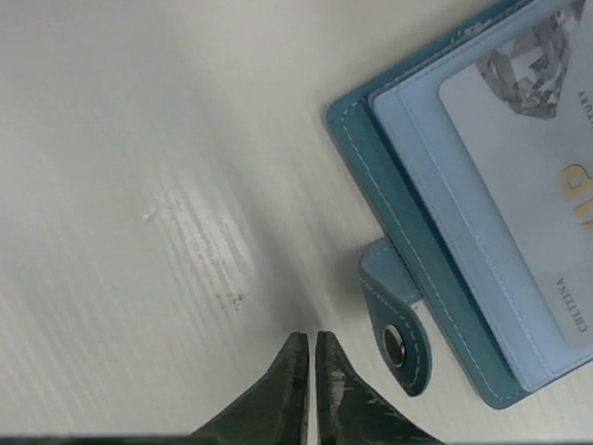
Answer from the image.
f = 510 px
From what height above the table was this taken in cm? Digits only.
14.7
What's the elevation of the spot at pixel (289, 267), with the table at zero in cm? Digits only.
0.0
